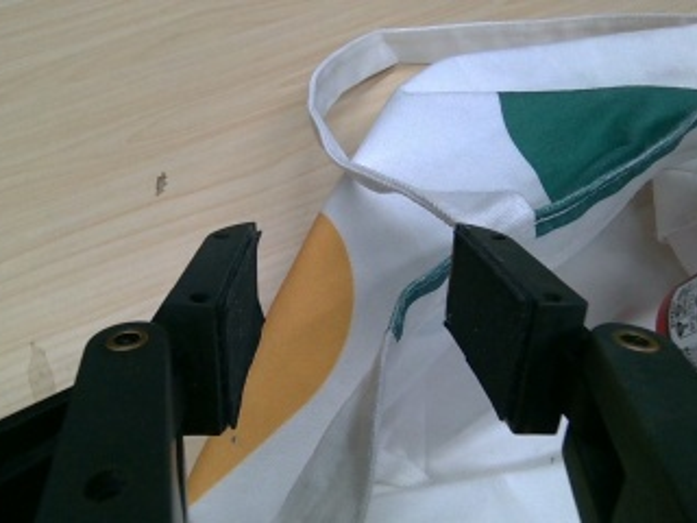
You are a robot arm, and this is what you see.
pixel column 353, row 107 to pixel column 685, row 212 dist (inches)	7.1
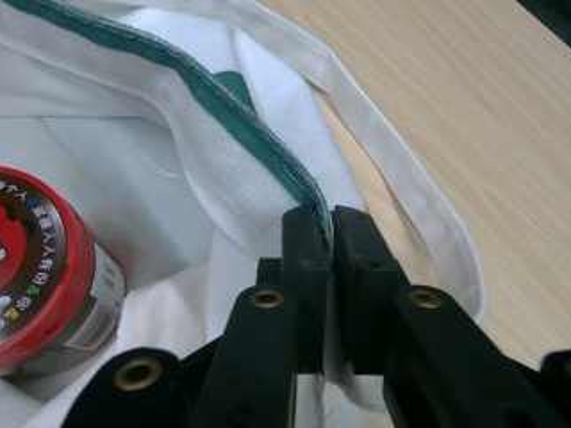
pixel column 25, row 222 to pixel column 397, row 54 dist (inches)	10.1
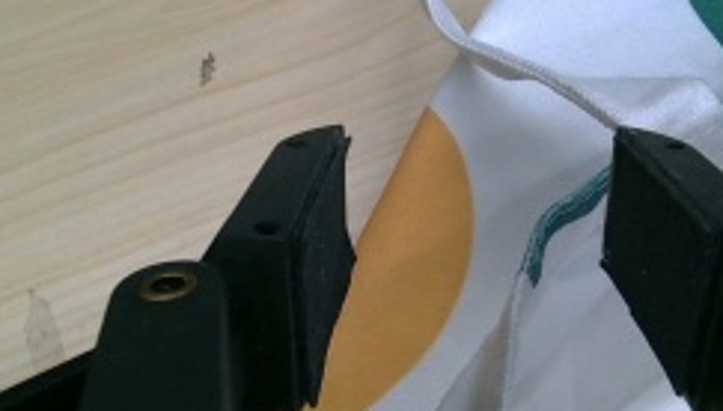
pixel column 650, row 376 to pixel column 510, row 87 dist (inches)	3.9
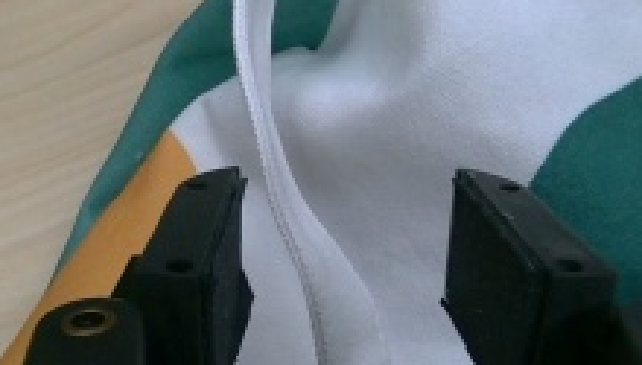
pixel column 65, row 135 to pixel column 161, row 24 dist (inches)	2.6
